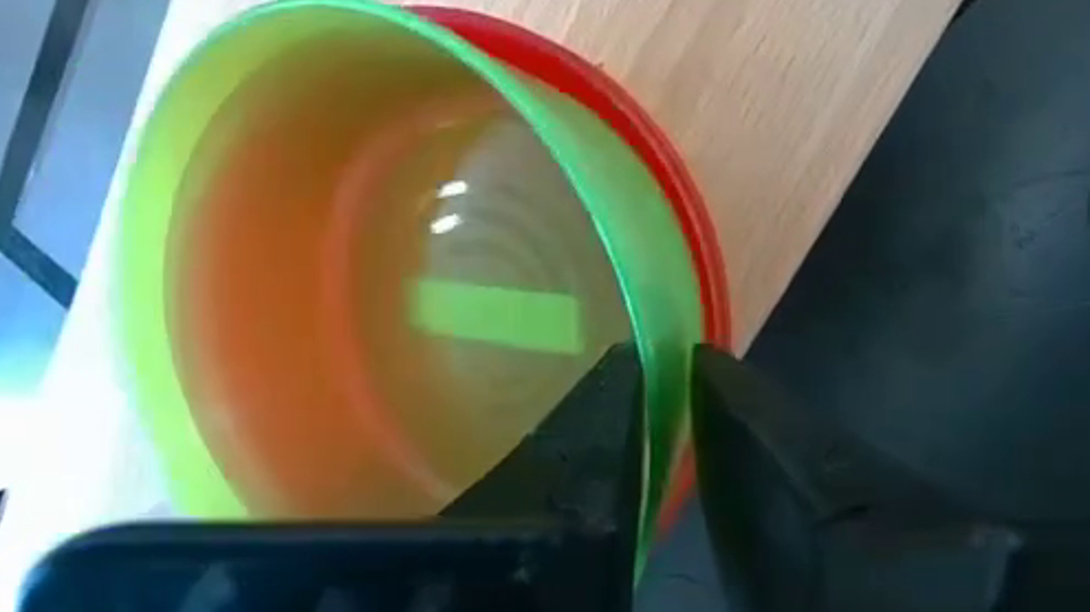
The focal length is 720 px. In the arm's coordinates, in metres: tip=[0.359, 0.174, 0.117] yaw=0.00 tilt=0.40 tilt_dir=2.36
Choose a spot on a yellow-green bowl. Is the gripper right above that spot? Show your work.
Yellow-green bowl: pixel (366, 265)
Going straight down, the gripper lands at: (725, 307)
Gap right in the image: about -0.082 m
Gap up in the image: about 0.011 m
Image right, in the arm's axes = (cos(yaw), sin(yaw)) = (cos(0.00), sin(0.00)) = (1.000, 0.000)
Image up, in the arm's axes = (-sin(yaw), cos(yaw)) = (0.000, 1.000)
Move = gap right * image right + gap up * image up = -0.082 * (1.000, 0.000) + 0.011 * (0.000, 1.000) = (-0.082, 0.011) m
Goal = tip + move = (0.359, 0.174) + (-0.082, 0.011) = (0.277, 0.185) m
Length of the move = sqrt((-0.082)^2 + 0.011^2) = 0.083 m
Lined up (within 0.02 m)? 0.083 >= 0.02, so no
